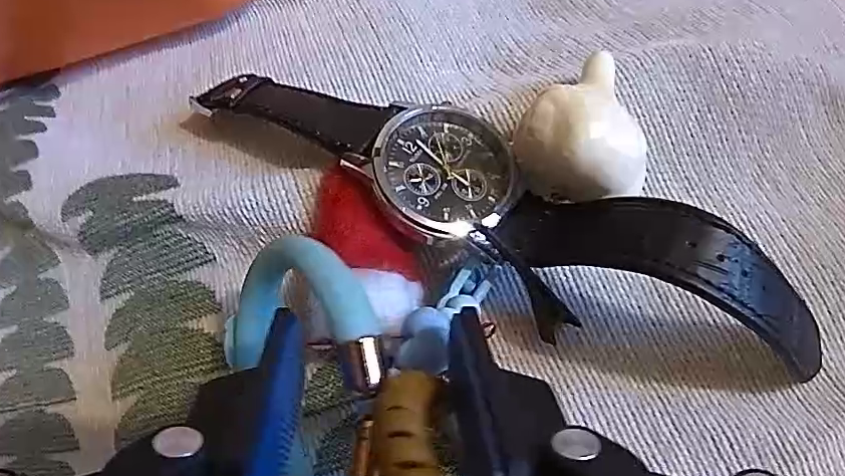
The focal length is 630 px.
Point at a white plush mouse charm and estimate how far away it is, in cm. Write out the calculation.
Pixel: (576, 146)
Edges: (554, 84), (600, 198)
Size in the image = sqrt((600 - 554)^2 + (198 - 84)^2) = 123 px
True size ≈ 2.8 cm
Depth = focal length * true size / size in the image = 630 * 2.8 / 123 = 14.3 cm
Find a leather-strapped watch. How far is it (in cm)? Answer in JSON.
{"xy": [443, 173], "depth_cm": 15.2}
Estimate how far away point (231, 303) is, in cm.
16.3
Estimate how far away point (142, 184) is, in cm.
18.6
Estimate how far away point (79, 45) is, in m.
0.233
